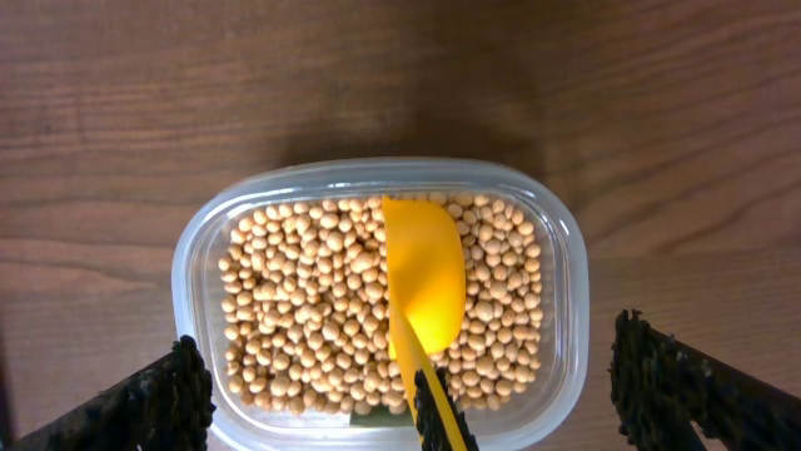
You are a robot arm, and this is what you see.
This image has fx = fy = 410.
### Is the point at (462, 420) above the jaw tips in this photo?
no

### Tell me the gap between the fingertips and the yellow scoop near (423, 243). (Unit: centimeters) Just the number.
6.2

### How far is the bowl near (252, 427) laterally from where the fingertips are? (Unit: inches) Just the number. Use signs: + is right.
-2.4

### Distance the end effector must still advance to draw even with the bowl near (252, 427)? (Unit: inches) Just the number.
1.8

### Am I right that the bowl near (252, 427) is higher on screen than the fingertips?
no

